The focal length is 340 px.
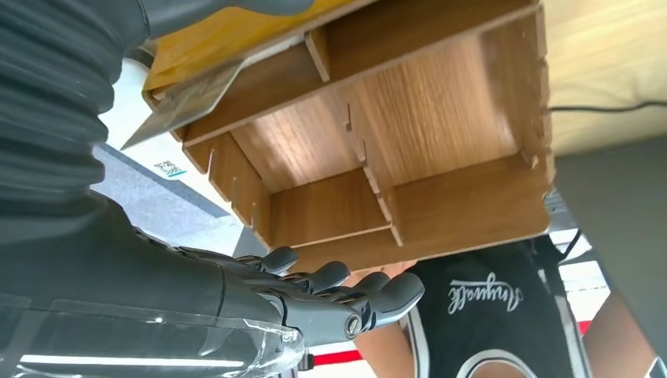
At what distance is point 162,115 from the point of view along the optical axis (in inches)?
6.64

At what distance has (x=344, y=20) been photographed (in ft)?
0.644

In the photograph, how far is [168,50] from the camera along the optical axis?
0.208 metres

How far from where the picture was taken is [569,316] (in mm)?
829

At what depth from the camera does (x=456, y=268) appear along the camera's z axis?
855mm

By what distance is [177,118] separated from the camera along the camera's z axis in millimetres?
151

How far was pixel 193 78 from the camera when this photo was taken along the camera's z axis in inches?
7.37

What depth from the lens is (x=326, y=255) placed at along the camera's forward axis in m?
0.278
